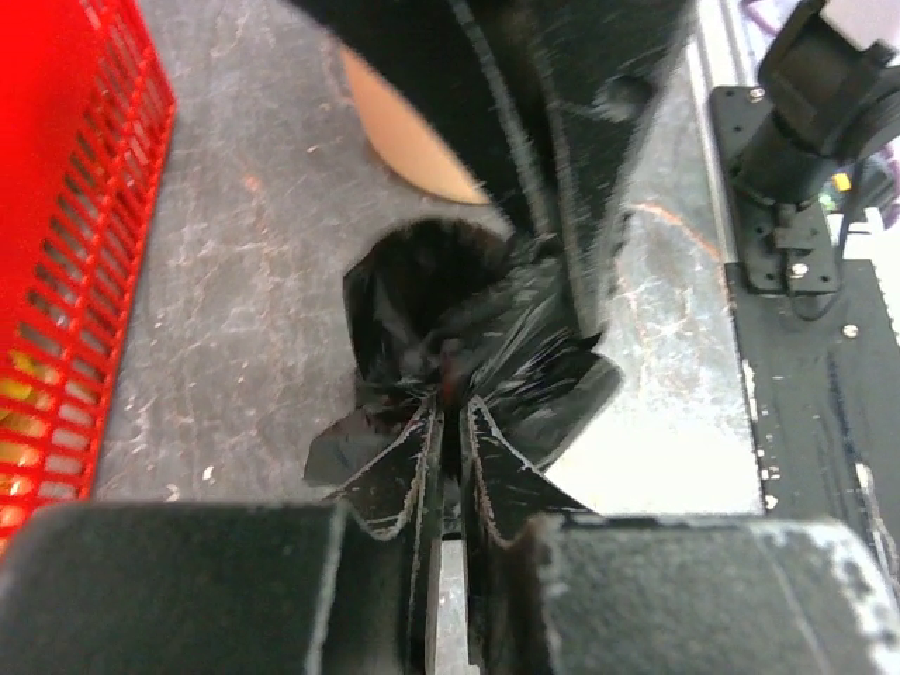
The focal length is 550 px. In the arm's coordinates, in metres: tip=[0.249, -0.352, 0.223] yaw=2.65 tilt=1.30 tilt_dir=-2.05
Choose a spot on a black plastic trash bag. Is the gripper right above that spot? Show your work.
Black plastic trash bag: pixel (452, 331)
Spot straight below the gripper: (470, 513)
Error right in the picture ≈ -0.001 m
Error up in the picture ≈ 0.025 m
Picture right, in the arm's axes = (cos(yaw), sin(yaw)) = (cos(2.65), sin(2.65)) = (-0.882, 0.472)
Picture up, in the arm's axes = (-sin(yaw), cos(yaw)) = (-0.472, -0.882)
Move = error right × picture right + error up × picture up = -0.001 × (-0.882, 0.472) + 0.025 × (-0.472, -0.882) = (-0.011, -0.023) m
Target = tip + move = (0.249, -0.352) + (-0.011, -0.023) = (0.238, -0.375) m
Distance to move = √((-0.011)² + (-0.023)²) = 0.025 m
Lined up (within 0.02 m)? 0.025 ≥ 0.02, so no
